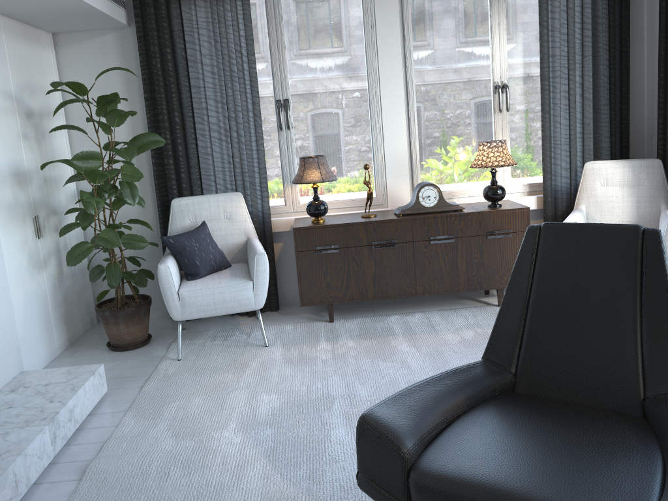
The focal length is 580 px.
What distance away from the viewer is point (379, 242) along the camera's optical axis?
3392mm

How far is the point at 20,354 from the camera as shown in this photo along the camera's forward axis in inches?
108

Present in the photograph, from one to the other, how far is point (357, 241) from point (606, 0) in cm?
216

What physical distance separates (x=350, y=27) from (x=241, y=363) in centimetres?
218

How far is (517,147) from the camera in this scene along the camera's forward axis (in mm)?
3853

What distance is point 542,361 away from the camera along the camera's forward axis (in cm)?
168

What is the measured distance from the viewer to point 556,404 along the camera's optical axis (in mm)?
1617

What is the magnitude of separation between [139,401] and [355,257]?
1.41 meters

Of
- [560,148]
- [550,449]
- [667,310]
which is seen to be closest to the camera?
[550,449]

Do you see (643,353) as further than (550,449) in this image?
Yes

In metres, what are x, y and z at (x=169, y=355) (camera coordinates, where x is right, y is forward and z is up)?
(-0.91, 3.19, -0.71)

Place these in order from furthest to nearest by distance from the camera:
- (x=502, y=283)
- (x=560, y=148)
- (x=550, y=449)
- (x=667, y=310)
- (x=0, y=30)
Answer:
(x=560, y=148) > (x=502, y=283) > (x=0, y=30) > (x=667, y=310) > (x=550, y=449)

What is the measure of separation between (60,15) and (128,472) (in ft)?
7.99

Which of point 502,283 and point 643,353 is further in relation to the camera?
point 502,283

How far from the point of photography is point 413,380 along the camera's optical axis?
2.61 meters

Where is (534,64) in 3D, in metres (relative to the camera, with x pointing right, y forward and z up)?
(1.31, 3.77, 1.06)

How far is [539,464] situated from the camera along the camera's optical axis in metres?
1.31

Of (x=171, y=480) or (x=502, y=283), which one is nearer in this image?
(x=171, y=480)

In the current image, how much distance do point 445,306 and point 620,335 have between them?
6.84ft

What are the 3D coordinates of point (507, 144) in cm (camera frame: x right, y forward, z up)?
(115, 382, 55)

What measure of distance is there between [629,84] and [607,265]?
101 inches

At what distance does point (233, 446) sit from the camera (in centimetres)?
219

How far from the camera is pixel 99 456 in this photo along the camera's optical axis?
86.1 inches
